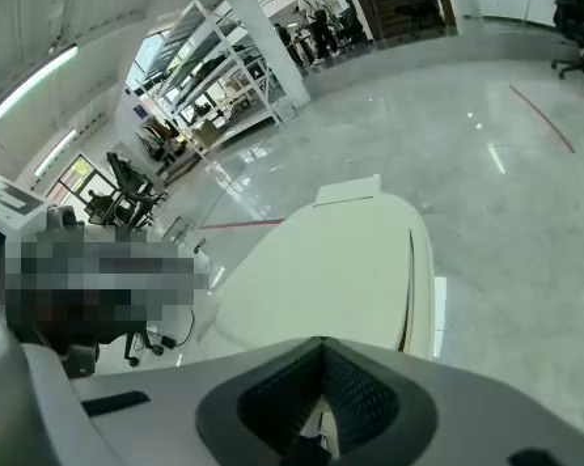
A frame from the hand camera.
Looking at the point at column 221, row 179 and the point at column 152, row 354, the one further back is the point at column 221, row 179.
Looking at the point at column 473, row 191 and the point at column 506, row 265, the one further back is the point at column 473, row 191.
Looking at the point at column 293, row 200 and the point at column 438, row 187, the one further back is the point at column 293, row 200.
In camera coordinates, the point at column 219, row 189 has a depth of 77.5in.
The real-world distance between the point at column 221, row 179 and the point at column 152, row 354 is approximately 68.3in.
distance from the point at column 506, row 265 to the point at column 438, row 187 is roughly 14.9in
